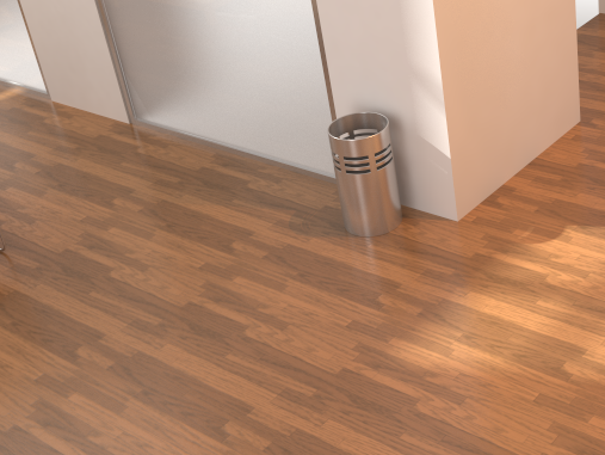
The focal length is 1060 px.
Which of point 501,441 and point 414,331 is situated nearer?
point 501,441

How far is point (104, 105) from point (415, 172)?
2.14 metres

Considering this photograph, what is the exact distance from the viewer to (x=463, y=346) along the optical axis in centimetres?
363

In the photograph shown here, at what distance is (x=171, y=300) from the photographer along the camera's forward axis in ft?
13.8

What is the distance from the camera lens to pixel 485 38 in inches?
163

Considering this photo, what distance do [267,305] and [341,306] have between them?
29 cm

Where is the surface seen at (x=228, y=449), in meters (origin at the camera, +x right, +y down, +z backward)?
(-0.23, 0.70, -3.41)

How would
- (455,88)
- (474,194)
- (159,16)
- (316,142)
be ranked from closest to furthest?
(455,88), (474,194), (316,142), (159,16)

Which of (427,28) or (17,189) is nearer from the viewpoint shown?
(427,28)

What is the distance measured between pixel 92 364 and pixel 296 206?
119cm

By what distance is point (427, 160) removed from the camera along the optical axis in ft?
14.0

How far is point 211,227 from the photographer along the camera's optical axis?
4.63 m

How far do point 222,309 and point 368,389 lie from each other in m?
0.79

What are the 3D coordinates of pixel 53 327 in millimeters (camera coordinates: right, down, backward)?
(-952, 384, -4185)

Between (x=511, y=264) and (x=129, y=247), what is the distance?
64.8 inches

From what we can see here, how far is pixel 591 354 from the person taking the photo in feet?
11.4

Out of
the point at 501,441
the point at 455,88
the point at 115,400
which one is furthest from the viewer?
the point at 455,88

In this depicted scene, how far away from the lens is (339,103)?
14.7ft

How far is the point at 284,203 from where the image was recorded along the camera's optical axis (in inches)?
185

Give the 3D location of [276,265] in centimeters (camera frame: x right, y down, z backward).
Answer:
(-10, 15, -429)

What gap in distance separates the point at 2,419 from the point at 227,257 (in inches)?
43.4

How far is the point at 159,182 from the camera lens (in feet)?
16.7
